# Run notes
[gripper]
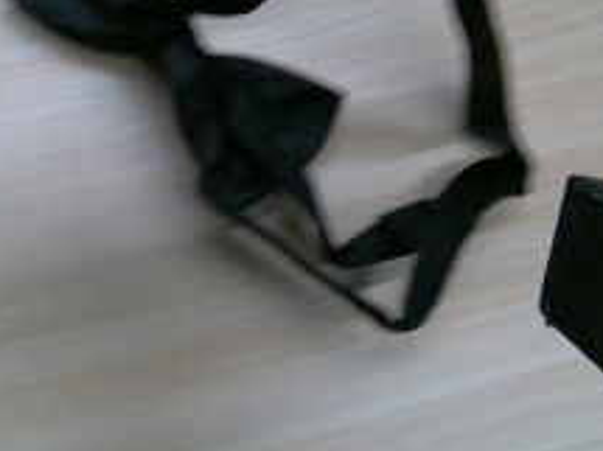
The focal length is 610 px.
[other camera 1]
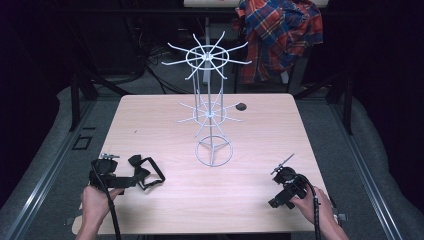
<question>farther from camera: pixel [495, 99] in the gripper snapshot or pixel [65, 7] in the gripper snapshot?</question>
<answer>Pixel [495, 99] in the gripper snapshot.</answer>
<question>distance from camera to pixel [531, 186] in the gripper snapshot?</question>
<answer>~20.1cm.</answer>
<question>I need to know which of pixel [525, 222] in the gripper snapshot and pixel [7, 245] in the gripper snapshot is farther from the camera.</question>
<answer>Pixel [525, 222] in the gripper snapshot.</answer>
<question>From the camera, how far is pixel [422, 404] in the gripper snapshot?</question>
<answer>~17.9cm.</answer>
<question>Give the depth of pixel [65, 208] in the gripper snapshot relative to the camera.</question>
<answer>~16.1cm.</answer>
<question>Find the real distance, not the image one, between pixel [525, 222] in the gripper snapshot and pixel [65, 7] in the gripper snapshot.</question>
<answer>~15.1cm.</answer>
